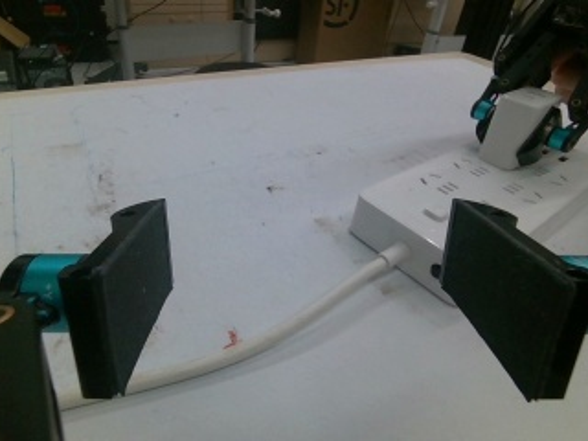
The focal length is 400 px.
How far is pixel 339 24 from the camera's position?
8.144 ft

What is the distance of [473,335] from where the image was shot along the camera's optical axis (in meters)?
0.214

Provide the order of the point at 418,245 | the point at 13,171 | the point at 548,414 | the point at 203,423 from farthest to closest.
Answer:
the point at 13,171, the point at 418,245, the point at 548,414, the point at 203,423

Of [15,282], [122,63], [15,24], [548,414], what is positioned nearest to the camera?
[15,282]

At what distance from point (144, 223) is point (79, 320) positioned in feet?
0.082

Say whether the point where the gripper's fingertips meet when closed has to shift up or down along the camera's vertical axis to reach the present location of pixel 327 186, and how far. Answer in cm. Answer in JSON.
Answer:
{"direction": "up", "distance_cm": 3.4}

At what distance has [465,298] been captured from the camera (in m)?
0.101

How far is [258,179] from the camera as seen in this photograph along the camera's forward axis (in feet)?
1.025

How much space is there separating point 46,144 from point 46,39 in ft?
8.251

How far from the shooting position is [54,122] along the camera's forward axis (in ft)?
1.164

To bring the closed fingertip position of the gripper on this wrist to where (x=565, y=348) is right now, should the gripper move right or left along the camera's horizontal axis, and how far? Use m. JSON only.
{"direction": "right", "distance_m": 0.045}

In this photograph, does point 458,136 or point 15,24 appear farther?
point 15,24

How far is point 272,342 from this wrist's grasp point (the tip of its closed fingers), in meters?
0.094

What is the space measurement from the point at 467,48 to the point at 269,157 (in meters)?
1.389

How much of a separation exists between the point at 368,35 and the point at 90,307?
2.884 metres

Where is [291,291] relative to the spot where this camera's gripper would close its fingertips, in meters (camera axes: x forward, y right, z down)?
(0.110, -0.005, 0.032)

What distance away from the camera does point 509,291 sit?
84 millimetres

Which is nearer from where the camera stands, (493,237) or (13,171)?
(493,237)

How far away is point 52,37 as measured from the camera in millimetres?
2265

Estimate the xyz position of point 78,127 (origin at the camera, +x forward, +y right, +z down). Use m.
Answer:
(0.351, -0.197, -0.084)

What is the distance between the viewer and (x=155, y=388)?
0.559 feet

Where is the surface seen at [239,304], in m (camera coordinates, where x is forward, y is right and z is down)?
(0.213, -0.029, 0.045)

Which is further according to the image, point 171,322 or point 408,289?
point 408,289

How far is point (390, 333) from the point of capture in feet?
0.683

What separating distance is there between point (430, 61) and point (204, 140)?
45.0 cm

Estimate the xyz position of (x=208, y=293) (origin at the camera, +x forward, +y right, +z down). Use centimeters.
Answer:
(21.6, -4.7, 4.0)

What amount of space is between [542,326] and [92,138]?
13.97 inches
